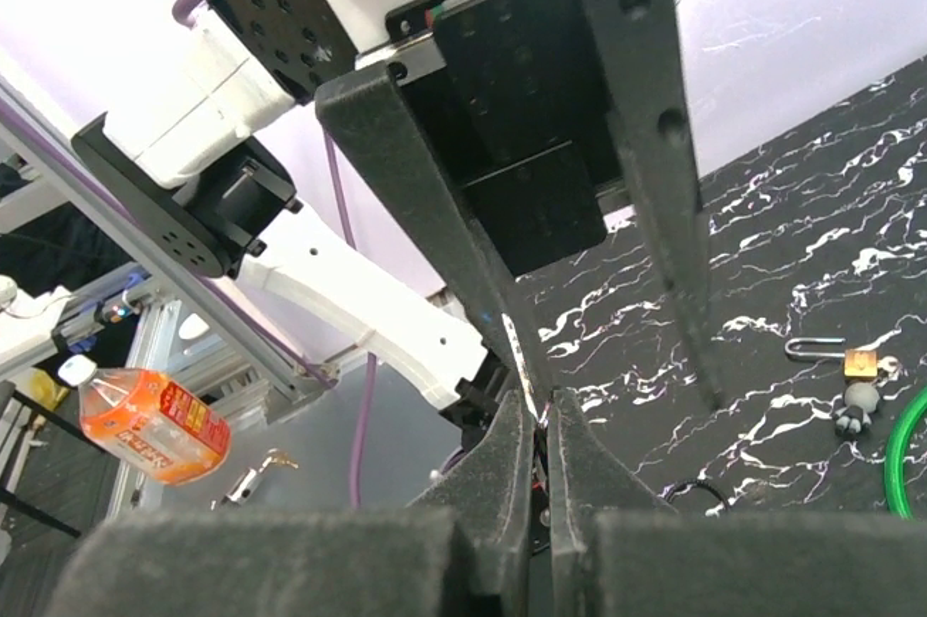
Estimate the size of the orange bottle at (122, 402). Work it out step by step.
Actual size ≈ 20.3 cm
Edge pixels: (64, 364), (217, 466)
Size in the image = √((217 − 64)² + (466 − 364)²) = 184 px
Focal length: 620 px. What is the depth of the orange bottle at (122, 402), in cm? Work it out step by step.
Depth = focal length × actual size ÷ size in the image = 620 × 20.3 ÷ 184 = 68.4 cm
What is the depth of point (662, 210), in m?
0.165
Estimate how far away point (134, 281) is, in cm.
111.5
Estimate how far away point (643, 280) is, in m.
0.729
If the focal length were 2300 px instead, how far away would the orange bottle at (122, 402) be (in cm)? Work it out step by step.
Depth = focal length × actual size ÷ size in the image = 2300 × 20.3 ÷ 184 = 253.8 cm
